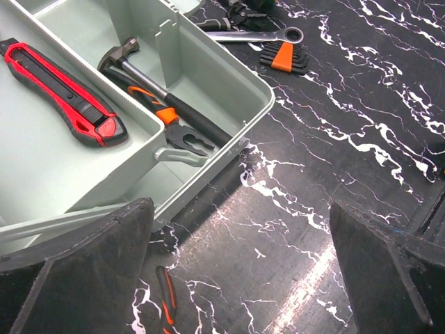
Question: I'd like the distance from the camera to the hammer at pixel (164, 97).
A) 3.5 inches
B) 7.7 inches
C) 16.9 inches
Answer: C)

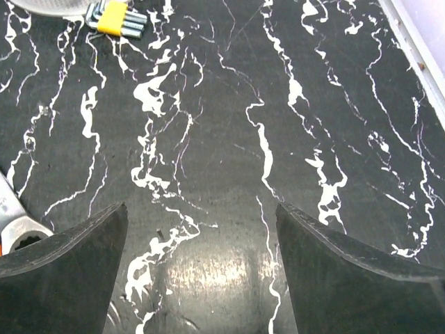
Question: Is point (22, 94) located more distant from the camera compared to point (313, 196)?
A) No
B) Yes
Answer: B)

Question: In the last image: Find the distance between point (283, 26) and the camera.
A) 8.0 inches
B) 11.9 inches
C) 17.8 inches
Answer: B)

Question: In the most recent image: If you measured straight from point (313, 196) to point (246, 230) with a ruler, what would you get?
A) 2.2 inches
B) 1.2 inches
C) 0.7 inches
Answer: A)

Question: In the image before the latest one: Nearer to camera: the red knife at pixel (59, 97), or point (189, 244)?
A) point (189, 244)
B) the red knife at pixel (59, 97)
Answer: B)

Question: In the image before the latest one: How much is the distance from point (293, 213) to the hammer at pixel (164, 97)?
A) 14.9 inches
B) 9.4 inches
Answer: B)

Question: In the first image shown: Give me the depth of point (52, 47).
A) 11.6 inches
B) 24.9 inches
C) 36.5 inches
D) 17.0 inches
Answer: A)

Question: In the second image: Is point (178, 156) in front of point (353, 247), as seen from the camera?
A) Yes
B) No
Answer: B)

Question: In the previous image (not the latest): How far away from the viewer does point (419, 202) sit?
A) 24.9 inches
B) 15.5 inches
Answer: B)

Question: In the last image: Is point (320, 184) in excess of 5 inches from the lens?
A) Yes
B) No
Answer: A)

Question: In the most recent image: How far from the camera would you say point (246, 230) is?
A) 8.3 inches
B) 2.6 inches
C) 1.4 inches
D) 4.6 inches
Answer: A)

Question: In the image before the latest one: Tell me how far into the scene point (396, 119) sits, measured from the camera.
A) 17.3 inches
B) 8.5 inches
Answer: A)

